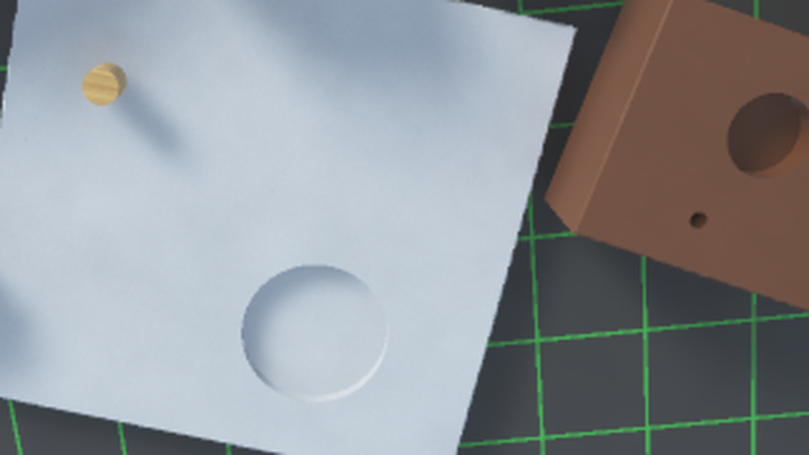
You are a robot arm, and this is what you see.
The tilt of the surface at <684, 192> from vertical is 90°.
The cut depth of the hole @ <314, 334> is 0.4 cm.
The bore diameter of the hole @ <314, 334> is 4.0 cm.
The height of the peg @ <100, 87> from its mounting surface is 1.2 cm.
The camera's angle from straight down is 16°.
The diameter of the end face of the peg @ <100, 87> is 0.9 cm.
